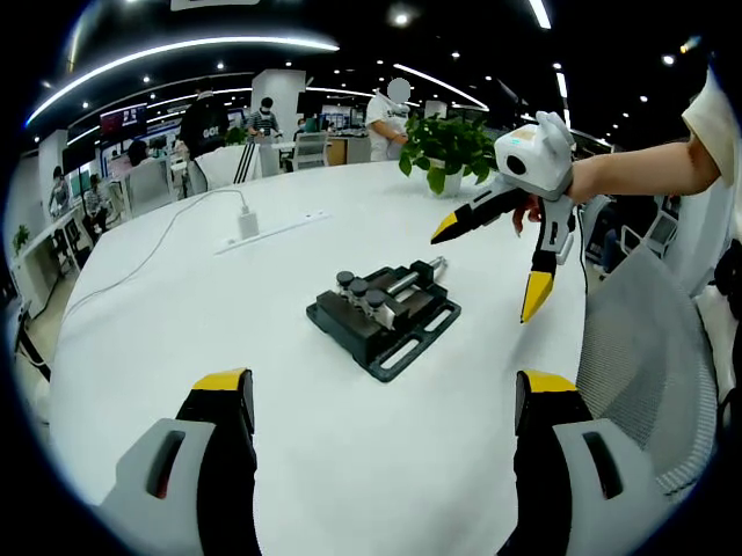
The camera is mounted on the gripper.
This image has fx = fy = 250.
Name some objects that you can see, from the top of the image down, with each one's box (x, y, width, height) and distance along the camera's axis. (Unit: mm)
green potted plant: [399, 116, 97, 80]; 700 mm
green potted plant: [225, 127, 22, 19]; 2492 mm
white office chair: [291, 132, 38, 39]; 2964 mm
white office chair: [195, 142, 64, 48]; 878 mm
white power adapter: [238, 205, 22, 36]; 436 mm

